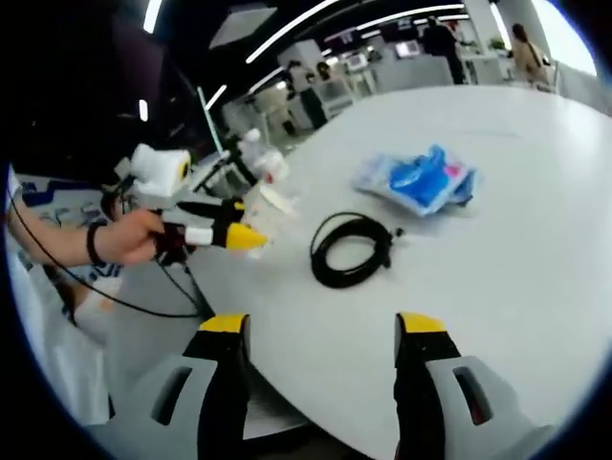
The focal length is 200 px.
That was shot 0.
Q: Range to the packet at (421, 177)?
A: 9.6 inches, roughly.
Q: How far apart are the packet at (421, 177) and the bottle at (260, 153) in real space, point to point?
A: approx 11.2 inches
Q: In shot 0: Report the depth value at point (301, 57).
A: Its depth is about 116.0 inches.
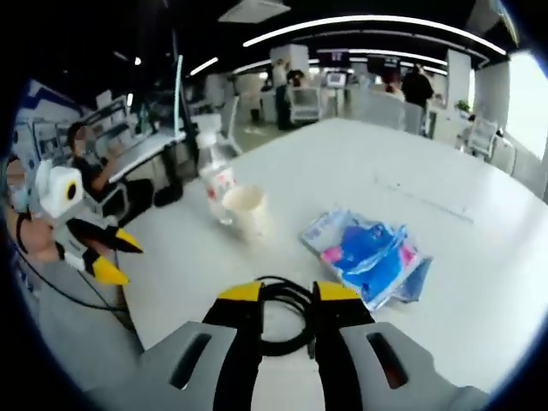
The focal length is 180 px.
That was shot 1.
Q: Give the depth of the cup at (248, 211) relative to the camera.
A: Somewhere near 9.7 inches.
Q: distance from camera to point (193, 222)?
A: I'd estimate 14.2 inches.
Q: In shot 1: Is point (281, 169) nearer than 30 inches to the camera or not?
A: yes
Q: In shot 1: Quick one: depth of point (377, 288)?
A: Roughly 7.2 inches from the viewpoint.
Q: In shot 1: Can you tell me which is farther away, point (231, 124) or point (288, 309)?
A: Farther: point (231, 124)
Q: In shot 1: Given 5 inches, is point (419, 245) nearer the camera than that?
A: no
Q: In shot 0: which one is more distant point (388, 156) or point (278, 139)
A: Point (278, 139), I'd say.
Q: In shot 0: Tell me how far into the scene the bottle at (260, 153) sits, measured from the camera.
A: Approximately 14.3 inches.
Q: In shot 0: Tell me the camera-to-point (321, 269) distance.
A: About 10.1 inches.
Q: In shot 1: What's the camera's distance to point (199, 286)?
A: Its depth is about 9.3 inches.
